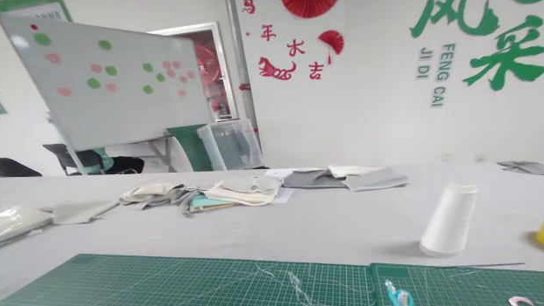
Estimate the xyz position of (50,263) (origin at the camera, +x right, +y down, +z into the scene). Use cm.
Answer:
(-49.2, 31.5, 55.8)

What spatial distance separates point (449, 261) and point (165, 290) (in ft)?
1.615

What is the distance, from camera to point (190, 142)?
2650 millimetres

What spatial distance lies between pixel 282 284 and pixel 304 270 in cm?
5.1

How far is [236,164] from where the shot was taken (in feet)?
8.805

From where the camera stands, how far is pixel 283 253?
477mm

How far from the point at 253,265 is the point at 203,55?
311.5 centimetres

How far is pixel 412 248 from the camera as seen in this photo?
45.8 centimetres

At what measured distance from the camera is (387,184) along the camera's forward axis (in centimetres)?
84.6

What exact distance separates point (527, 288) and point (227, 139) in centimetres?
250.3

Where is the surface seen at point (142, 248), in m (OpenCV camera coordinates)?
(-0.297, 0.283, 0.578)

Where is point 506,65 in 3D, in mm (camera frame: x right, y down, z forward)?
(2081, -992, 2663)

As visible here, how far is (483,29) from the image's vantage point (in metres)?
2.554

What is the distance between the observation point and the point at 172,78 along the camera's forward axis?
111.53 inches

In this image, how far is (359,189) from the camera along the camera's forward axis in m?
0.832

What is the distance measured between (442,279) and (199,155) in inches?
98.51

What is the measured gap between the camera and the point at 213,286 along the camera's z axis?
0.390 m

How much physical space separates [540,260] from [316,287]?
1.282ft
